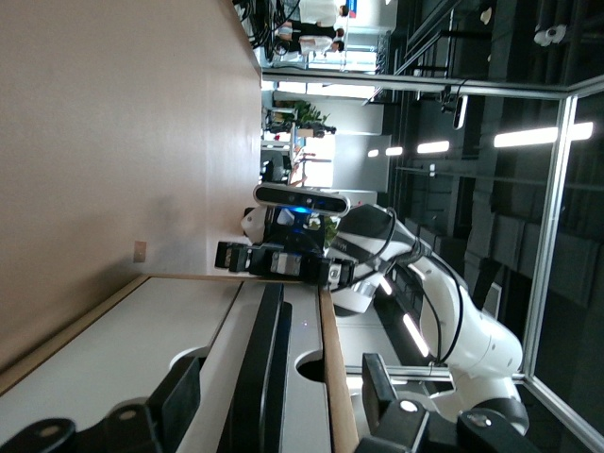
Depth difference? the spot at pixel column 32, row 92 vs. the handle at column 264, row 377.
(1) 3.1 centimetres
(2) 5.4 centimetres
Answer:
2
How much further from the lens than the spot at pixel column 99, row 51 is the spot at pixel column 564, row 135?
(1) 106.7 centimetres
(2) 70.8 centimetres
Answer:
1
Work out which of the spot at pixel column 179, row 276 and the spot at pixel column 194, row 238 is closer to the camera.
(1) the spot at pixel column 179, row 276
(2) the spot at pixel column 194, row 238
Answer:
1
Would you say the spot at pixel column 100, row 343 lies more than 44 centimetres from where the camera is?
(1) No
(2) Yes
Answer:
1
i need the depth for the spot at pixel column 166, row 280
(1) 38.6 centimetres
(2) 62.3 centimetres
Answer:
1
